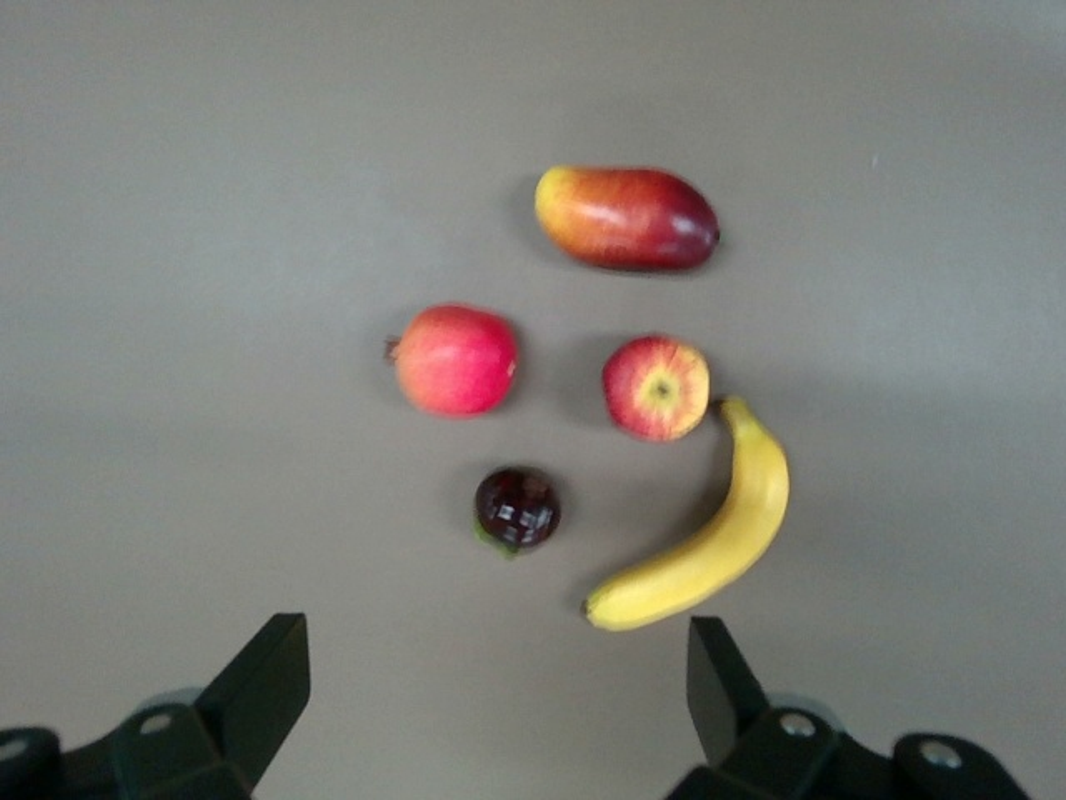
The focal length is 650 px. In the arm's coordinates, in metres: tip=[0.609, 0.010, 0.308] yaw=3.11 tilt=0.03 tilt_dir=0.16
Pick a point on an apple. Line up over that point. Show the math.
Apple: at (657, 375)
Spot straight below the gripper: (539, 450)
Error right in the picture ≈ 0.077 m
Error up in the picture ≈ 0.057 m
Picture right, in the arm's axes = (cos(yaw), sin(yaw)) = (cos(3.11), sin(3.11)) = (-1.000, 0.032)
Picture up, in the arm's axes = (-sin(yaw), cos(yaw)) = (-0.032, -1.000)
Move = error right × picture right + error up × picture up = 0.077 × (-1.000, 0.032) + 0.057 × (-0.032, -1.000) = (-0.079, -0.055) m
Target = tip + move = (0.609, 0.010) + (-0.079, -0.055) = (0.530, -0.045) m
Distance to move = √((-0.079)² + (-0.055)²) = 0.096 m
Lined up before the move (within 0.02 m)? 0.096 ≥ 0.02, so no
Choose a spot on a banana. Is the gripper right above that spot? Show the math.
Banana: at (687, 574)
Spot straight below the gripper: (539, 450)
Error right in the picture ≈ 0.103 m
Error up in the picture ≈ -0.084 m
Picture right, in the arm's axes = (cos(yaw), sin(yaw)) = (cos(3.11), sin(3.11)) = (-1.000, 0.032)
Picture up, in the arm's axes = (-sin(yaw), cos(yaw)) = (-0.032, -1.000)
Move = error right × picture right + error up × picture up = 0.103 × (-1.000, 0.032) + (-0.084) × (-0.032, -1.000) = (-0.100, 0.087) m
Target = tip + move = (0.609, 0.010) + (-0.100, 0.087) = (0.509, 0.097) m
Distance to move = √((-0.100)² + 0.087²) = 0.133 m
Lined up (within 0.02 m)? 0.133 ≥ 0.02, so no
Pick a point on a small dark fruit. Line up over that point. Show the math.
Small dark fruit: at (517, 500)
Spot straight below the gripper: (539, 450)
Error right in the picture ≈ -0.014 m
Error up in the picture ≈ -0.025 m
Picture right, in the arm's axes = (cos(yaw), sin(yaw)) = (cos(3.11), sin(3.11)) = (-1.000, 0.032)
Picture up, in the arm's axes = (-sin(yaw), cos(yaw)) = (-0.032, -1.000)
Move = error right × picture right + error up × picture up = -0.014 × (-1.000, 0.032) + (-0.025) × (-0.032, -1.000) = (0.015, 0.025) m
Target = tip + move = (0.609, 0.010) + (0.015, 0.025) = (0.624, 0.035) m
Distance to move = √(0.015² + 0.025²) = 0.029 m
Lined up before the move (within 0.02 m)? 0.029 ≥ 0.02, so no
